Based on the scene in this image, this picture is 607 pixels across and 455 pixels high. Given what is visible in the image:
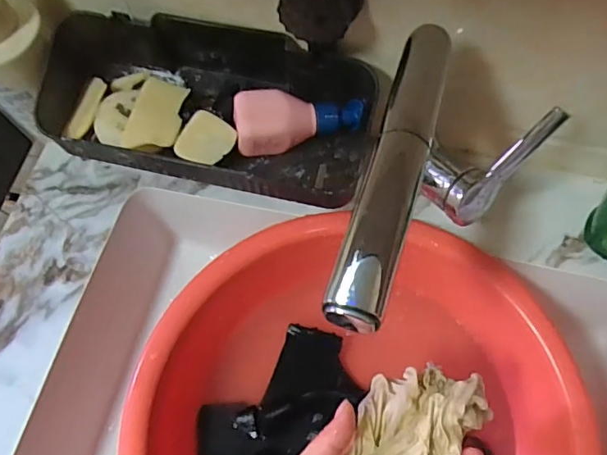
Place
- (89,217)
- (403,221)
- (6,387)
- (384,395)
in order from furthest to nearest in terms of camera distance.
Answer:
(89,217) → (6,387) → (384,395) → (403,221)

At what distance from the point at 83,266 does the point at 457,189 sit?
0.325 m

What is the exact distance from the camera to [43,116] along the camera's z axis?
0.407 m

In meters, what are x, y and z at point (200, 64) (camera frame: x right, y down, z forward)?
(-0.089, -0.142, 0.458)

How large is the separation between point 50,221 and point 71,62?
0.147 metres

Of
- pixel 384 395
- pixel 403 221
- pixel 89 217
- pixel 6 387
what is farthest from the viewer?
pixel 89 217

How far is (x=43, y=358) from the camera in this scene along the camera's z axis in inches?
17.49

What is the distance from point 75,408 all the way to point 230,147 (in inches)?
11.13

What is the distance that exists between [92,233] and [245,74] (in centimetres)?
20.1

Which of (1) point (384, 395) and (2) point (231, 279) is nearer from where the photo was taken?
(1) point (384, 395)

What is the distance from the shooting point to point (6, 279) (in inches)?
18.30

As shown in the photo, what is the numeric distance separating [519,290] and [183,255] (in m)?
0.337

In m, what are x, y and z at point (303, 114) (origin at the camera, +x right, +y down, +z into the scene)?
(0.001, -0.089, 0.411)

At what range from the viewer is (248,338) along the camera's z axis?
493 millimetres

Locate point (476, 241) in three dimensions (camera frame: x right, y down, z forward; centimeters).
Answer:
(15.6, 1.2, 47.3)

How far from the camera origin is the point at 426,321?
529mm

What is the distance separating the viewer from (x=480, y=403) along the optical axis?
14.27 inches

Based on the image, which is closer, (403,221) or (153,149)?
(403,221)

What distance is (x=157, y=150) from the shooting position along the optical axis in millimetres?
412

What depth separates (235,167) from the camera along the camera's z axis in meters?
0.427

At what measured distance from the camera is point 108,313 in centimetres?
50.2

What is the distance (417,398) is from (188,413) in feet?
0.685

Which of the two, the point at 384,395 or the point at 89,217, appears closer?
the point at 384,395
